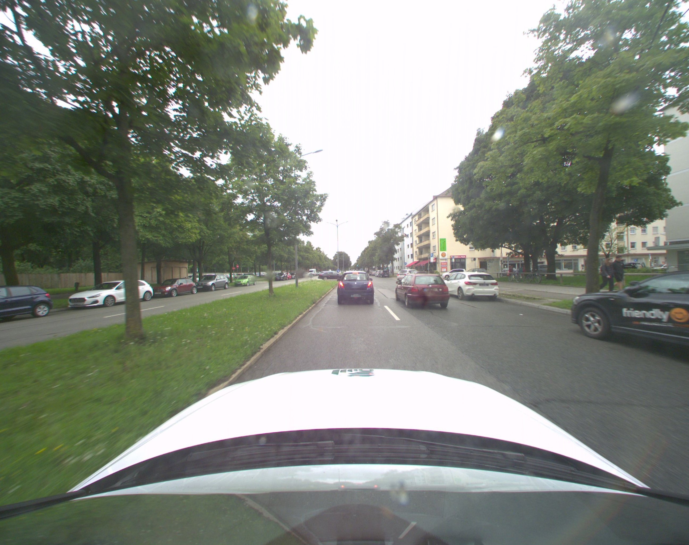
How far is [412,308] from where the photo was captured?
9810mm

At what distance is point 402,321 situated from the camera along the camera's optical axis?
301 inches

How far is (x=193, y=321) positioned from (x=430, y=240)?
51.8 metres

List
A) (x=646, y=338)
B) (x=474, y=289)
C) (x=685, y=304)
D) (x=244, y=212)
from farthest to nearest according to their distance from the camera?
(x=474, y=289) → (x=244, y=212) → (x=646, y=338) → (x=685, y=304)

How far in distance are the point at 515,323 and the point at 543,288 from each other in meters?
11.5

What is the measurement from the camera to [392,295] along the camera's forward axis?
51.3ft

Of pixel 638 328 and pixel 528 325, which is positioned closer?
pixel 638 328

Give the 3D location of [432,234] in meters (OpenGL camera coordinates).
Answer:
(16.94, 7.26, -52.72)

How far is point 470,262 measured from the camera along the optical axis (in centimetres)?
4864

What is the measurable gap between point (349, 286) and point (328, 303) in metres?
1.33

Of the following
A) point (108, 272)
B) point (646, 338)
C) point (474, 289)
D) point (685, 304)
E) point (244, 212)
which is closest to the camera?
point (685, 304)

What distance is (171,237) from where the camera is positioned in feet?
70.9

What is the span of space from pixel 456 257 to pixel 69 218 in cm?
4952

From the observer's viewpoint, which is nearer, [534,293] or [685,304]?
[685,304]

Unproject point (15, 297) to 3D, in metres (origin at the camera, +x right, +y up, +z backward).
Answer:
(-13.69, -1.05, -10.58)

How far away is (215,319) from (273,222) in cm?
659

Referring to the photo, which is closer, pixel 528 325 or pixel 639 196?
pixel 528 325

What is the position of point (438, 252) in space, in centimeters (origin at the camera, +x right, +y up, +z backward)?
(1705, 347, -4948)

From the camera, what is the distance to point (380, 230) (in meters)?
53.6

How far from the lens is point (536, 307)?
1036 cm

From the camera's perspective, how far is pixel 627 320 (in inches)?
200

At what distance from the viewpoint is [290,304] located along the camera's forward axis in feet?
32.2

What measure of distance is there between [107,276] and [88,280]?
277 cm
